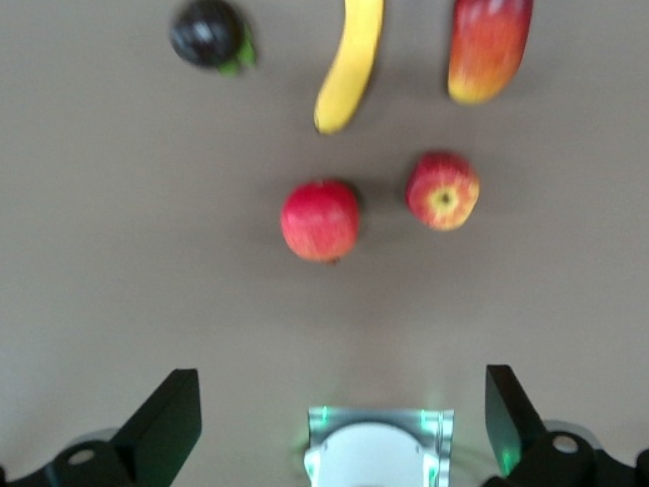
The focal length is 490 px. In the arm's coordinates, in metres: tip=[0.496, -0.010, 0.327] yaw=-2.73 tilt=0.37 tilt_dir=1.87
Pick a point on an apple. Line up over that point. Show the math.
Apple: pixel (443, 192)
Going straight down, the gripper lands at: (379, 105)
Error right in the image ≈ 0.059 m
Error up in the image ≈ -0.065 m
Image right, in the arm's axes = (cos(yaw), sin(yaw)) = (cos(-2.73), sin(-2.73)) = (-0.916, -0.400)
Image up, in the arm's axes = (-sin(yaw), cos(yaw)) = (0.400, -0.916)
Move = error right · image right + error up · image up = 0.059 · (-0.916, -0.400) + (-0.065) · (0.400, -0.916) = (-0.080, 0.036) m
Target = tip + move = (0.496, -0.010) + (-0.080, 0.036) = (0.416, 0.026) m
Distance to move = √((-0.080)² + 0.036²) = 0.088 m
Lined up before the move (within 0.02 m)? 0.088 ≥ 0.02, so no
